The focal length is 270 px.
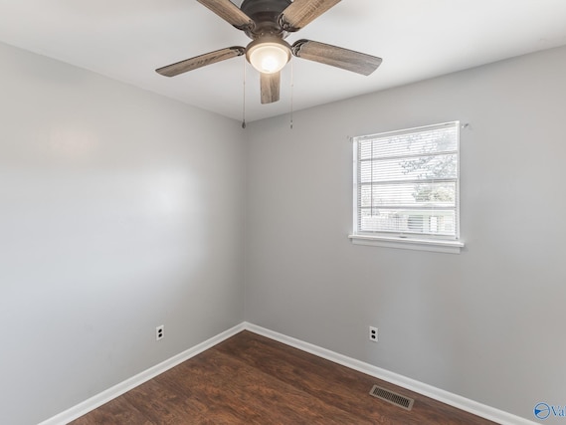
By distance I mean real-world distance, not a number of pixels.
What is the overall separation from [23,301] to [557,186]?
3550mm

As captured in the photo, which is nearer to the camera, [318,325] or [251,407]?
[251,407]

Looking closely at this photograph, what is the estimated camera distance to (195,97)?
8.39ft

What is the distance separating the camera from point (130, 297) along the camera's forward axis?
2.28 meters

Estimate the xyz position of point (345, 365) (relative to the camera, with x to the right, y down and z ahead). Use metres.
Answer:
(0.60, 1.47, 2.61)

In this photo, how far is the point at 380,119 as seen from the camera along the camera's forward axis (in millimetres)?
2443

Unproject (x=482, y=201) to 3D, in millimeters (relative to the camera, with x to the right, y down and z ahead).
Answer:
(1461, -80, 2012)

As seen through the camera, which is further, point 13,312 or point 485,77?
point 485,77

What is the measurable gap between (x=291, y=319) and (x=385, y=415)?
4.03 ft

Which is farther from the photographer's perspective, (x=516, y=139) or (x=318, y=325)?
(x=318, y=325)

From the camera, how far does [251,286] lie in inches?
132

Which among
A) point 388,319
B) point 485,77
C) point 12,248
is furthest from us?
point 388,319

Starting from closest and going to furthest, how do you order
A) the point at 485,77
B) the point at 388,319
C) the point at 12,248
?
1. the point at 12,248
2. the point at 485,77
3. the point at 388,319

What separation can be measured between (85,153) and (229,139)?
150 centimetres

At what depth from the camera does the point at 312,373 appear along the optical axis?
2.48 metres

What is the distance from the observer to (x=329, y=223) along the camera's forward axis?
2.73 m

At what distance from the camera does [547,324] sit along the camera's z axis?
5.98 ft

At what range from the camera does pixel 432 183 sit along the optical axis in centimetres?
224

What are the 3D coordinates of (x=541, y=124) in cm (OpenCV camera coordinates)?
(171, -58, 183)

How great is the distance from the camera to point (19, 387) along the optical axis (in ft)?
5.61

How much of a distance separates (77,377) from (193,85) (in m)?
2.44

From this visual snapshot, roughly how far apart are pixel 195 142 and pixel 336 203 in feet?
5.18

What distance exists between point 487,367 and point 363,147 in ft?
6.47
